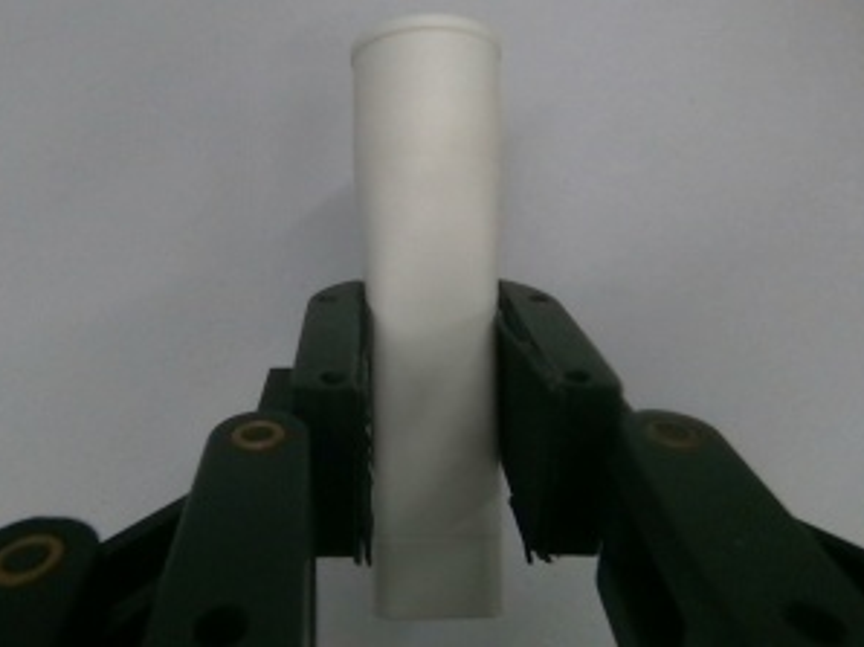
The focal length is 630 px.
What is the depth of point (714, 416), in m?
0.134
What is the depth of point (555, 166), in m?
0.143
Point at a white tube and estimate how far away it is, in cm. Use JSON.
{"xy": [427, 56], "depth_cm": 8.1}
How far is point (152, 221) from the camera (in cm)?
13.9
